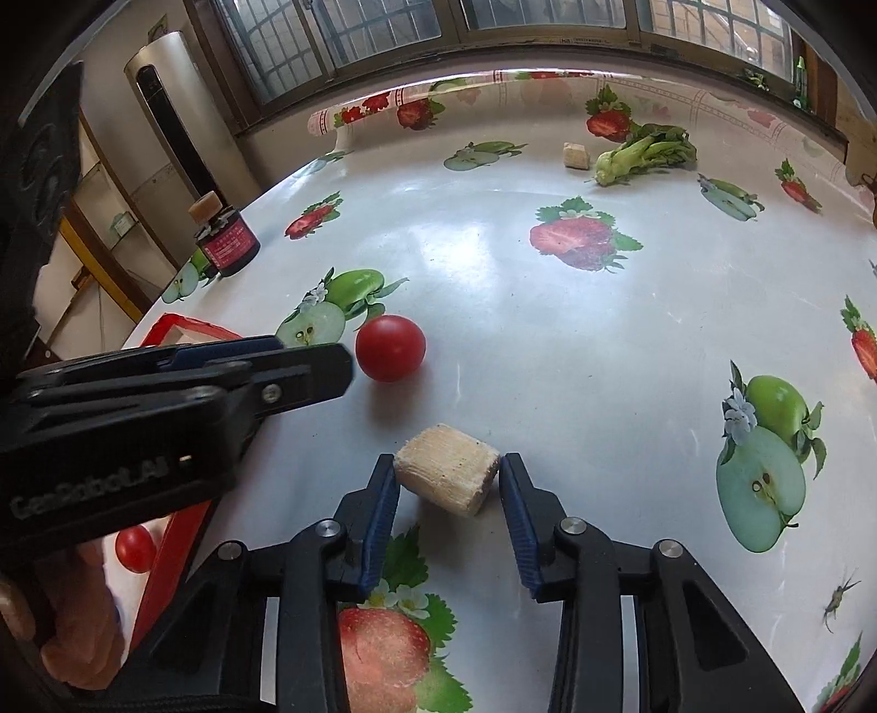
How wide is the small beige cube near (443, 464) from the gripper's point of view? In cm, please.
3.3 centimeters or so.
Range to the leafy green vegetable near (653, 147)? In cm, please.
The depth is 21.9 centimeters.
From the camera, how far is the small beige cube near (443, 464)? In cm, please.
11.0 centimeters or so.
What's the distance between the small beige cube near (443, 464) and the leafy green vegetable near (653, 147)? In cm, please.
Around 33.4 centimeters, point to point.
